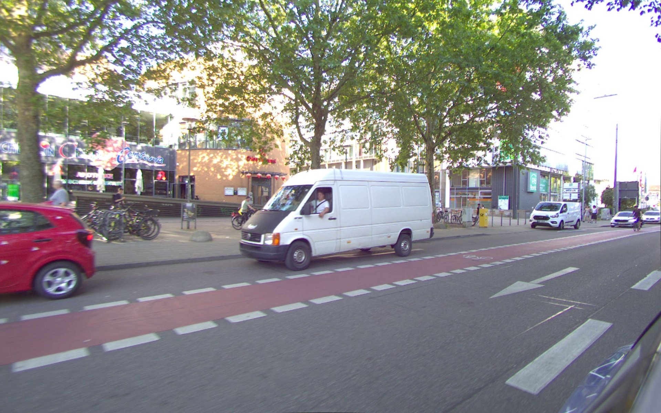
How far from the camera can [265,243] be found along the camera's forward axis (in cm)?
791

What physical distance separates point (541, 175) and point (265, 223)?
52290 millimetres

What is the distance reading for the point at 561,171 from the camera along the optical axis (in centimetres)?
5552

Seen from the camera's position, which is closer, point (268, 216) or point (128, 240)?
point (268, 216)

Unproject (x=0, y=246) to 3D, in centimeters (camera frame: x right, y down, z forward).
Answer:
(-469, 62, 493)

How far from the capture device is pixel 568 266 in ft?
28.3

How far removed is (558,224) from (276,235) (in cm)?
2363

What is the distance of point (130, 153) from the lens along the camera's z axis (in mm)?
35758

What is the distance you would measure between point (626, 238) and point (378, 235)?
15.0 m

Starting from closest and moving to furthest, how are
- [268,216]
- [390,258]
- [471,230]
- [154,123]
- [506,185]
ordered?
[268,216] → [390,258] → [471,230] → [154,123] → [506,185]

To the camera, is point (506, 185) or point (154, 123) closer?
point (154, 123)

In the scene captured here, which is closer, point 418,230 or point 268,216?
point 268,216

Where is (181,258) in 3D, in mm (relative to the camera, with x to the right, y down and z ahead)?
(-3732, 1386, 8827)

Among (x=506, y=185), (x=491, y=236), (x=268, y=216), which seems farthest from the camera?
(x=506, y=185)

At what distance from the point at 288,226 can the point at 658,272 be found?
879 cm

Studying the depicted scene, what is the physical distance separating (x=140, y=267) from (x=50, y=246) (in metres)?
2.70

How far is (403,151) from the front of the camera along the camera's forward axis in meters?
30.6

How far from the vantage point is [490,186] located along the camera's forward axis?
48.2 metres

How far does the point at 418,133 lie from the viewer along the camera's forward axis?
30.3 meters

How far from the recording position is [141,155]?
36.4 m

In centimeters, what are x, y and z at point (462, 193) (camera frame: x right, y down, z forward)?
(2213, -144, 5543)

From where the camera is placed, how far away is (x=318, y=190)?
953 centimetres

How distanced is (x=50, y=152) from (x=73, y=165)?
2010 mm
